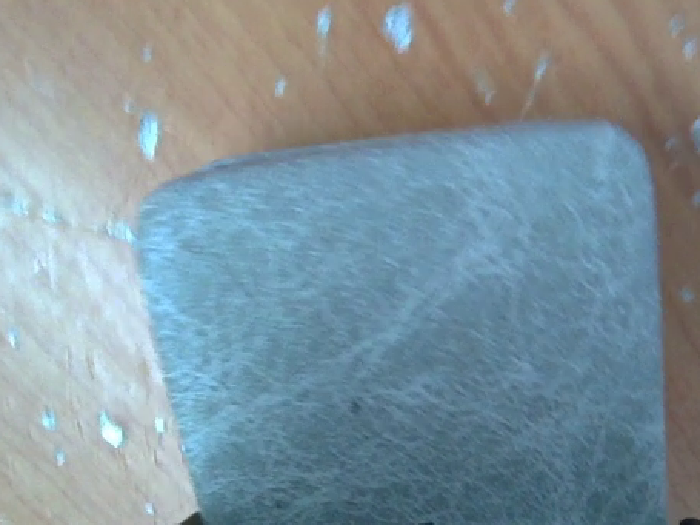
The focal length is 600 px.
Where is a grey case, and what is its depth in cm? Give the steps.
Position in the image: (410, 325)
Endpoints: (182, 435), (661, 411)
Span in the image = sqrt((661 - 182)^2 + (435 - 411)^2) = 480 px
True span ≈ 6.4 cm
Distance = focal length * true span / span in the image = 600 * 6.4 / 480 = 8.0 cm
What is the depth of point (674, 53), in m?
0.100
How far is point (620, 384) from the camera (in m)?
0.079
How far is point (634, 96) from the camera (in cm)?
10.1
